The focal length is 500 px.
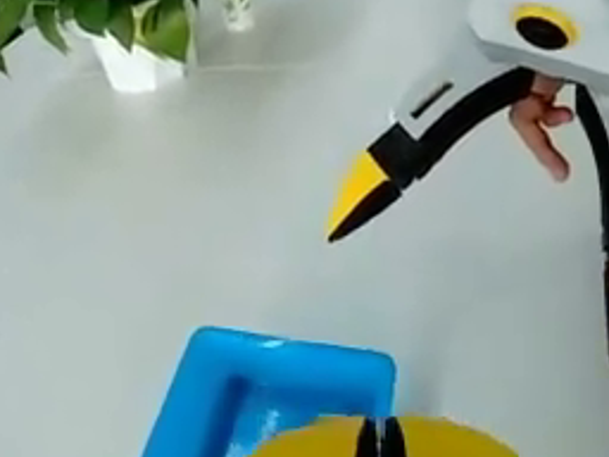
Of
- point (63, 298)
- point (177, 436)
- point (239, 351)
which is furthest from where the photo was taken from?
point (63, 298)

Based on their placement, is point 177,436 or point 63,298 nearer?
point 177,436

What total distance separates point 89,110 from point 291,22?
1.116 ft

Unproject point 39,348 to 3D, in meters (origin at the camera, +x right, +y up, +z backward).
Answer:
(-0.219, -0.100, -0.363)

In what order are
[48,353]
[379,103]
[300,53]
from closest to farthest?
[48,353]
[379,103]
[300,53]

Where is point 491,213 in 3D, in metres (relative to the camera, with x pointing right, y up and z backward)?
(0.155, 0.012, -0.398)

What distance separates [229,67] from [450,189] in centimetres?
37.7

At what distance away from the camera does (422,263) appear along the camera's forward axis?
373 millimetres

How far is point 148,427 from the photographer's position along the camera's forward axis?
0.31 metres

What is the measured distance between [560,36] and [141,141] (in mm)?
484

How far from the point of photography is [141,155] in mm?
533

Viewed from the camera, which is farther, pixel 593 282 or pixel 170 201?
pixel 170 201

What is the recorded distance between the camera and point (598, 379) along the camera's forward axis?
27.6 centimetres

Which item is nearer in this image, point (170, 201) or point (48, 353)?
point (48, 353)

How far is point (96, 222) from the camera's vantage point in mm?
464

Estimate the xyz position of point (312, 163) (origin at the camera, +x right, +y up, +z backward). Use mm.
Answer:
(8, 63, -478)

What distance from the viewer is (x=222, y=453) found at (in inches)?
11.32

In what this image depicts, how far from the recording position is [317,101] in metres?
0.56

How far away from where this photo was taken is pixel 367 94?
21.89 inches

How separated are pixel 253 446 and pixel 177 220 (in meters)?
0.23

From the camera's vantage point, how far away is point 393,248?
38.7cm

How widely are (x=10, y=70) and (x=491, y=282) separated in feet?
3.07

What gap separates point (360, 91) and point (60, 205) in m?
0.36
